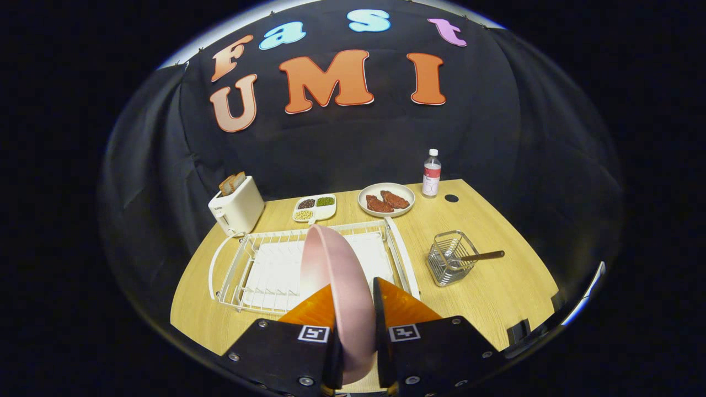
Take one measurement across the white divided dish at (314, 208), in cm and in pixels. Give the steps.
Real size: about 15.9 cm
Edge pixels: (292, 212), (336, 206)
Size in pixels = sqrt((336 - 292)^2 + (212 - 206)^2) = 44 px
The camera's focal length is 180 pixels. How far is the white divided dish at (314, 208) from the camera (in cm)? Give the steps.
Depth = focal length * real size / size in pixels = 180 * 15.9 / 44 = 65.0 cm
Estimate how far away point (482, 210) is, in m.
0.523
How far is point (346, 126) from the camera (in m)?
0.644
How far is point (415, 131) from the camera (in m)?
0.660
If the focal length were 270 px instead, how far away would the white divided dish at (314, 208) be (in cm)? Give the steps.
Depth = focal length * real size / size in pixels = 270 * 15.9 / 44 = 97.6 cm
